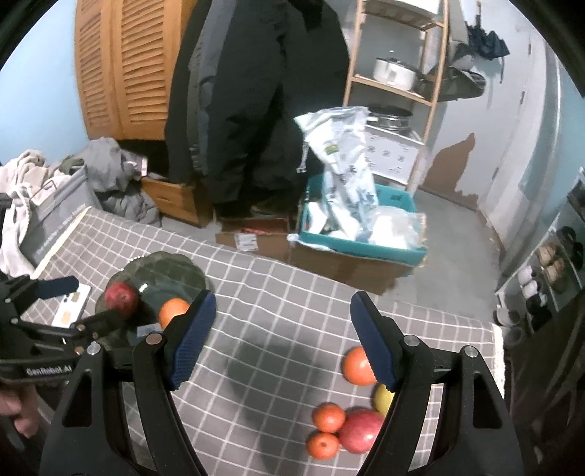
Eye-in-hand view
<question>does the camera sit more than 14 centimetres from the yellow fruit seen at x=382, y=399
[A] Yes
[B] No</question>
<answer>[A] Yes</answer>
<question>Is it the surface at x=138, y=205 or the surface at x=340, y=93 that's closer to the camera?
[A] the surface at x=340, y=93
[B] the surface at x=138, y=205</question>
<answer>[A] the surface at x=340, y=93</answer>
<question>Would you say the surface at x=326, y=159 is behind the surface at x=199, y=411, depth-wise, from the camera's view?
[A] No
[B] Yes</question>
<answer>[B] Yes</answer>
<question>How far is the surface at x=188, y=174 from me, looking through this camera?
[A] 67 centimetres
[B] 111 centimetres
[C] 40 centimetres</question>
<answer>[A] 67 centimetres</answer>
